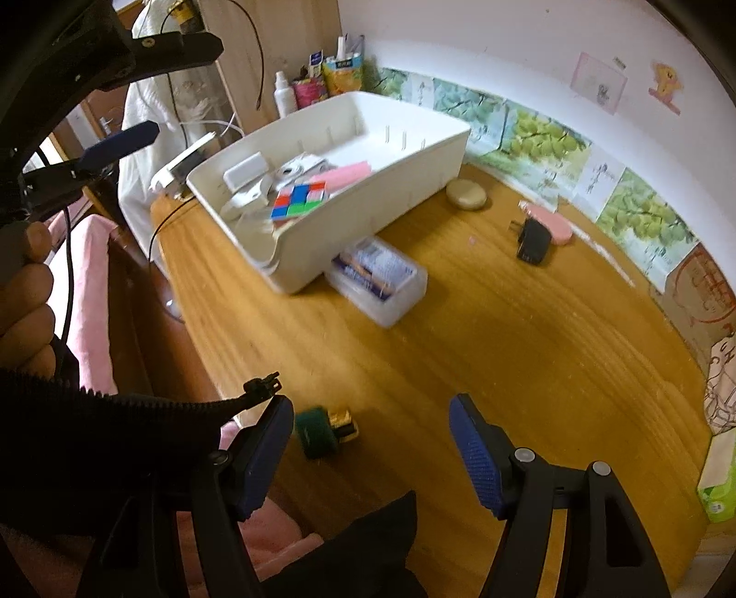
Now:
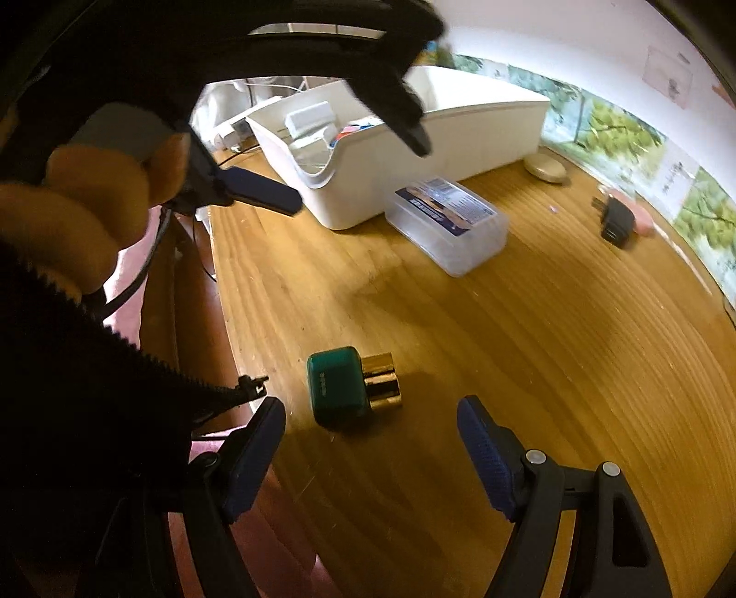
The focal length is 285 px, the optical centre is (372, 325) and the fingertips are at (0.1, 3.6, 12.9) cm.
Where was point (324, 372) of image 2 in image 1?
[305, 426]
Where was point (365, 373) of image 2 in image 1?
[331, 422]
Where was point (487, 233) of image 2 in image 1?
[408, 291]
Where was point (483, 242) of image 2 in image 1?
[407, 297]
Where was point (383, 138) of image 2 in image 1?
[316, 220]
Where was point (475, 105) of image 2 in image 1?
[397, 162]
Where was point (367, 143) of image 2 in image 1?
[303, 229]
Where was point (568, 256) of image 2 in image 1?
[483, 288]
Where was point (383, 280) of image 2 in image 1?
[331, 337]
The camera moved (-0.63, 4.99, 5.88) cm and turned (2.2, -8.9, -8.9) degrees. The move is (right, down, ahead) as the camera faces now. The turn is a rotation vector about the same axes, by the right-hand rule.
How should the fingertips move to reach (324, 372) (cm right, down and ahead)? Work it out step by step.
Match in image 1: (305, 426)
Lens distortion: too large to triangulate
Depth ≈ 13.4 cm
Right of the camera = (x − centre x) × depth ÷ focal length = (324 − 372) × 13.4 ÷ 285 = -2.3 cm
Down from the camera = (y − centre y) × depth ÷ focal length = (372 − 325) × 13.4 ÷ 285 = 2.2 cm
Offset = (right, down, depth) − fingertips = (-2.3, 2.2, 13.4) − (0.1, 3.6, 12.9) = (-2.4, -1.4, 0.5) cm
Between the fingers? maybe
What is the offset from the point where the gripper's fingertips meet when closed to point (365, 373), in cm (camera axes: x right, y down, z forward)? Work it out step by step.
Match in image 1: (331, 422)
Lens distortion: too large to triangulate
Depth ≈ 13.8 cm
Right of the camera = (x − centre x) × depth ÷ focal length = (365 − 372) × 13.8 ÷ 285 = -0.3 cm
Down from the camera = (y − centre y) × depth ÷ focal length = (373 − 325) × 13.8 ÷ 285 = 2.3 cm
Offset = (right, down, depth) − fingertips = (-0.3, 2.3, 13.8) − (0.1, 3.6, 12.9) = (-0.4, -1.3, 0.9) cm
Between the fingers? maybe
